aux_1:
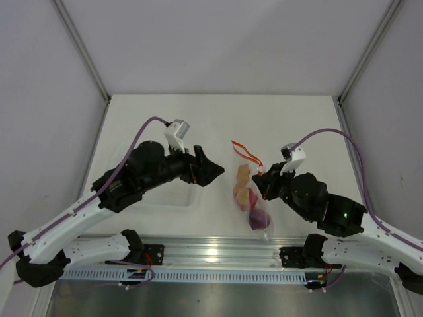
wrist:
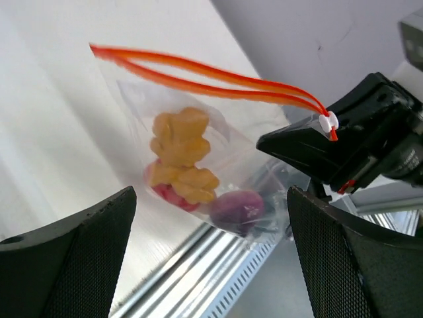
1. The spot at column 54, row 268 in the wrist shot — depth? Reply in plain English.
The camera is 0.075 m from the spot at column 54, row 268 in the wrist shot.
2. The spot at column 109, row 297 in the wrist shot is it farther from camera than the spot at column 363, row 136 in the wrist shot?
no
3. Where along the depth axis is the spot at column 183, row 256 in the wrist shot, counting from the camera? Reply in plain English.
Around 0.466 m.
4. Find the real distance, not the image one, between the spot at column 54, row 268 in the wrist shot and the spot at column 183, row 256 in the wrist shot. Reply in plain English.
It comes to 0.416 m.
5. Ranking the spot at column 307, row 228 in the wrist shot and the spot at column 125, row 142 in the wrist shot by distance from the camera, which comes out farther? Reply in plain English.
The spot at column 125, row 142 in the wrist shot, I'd say.
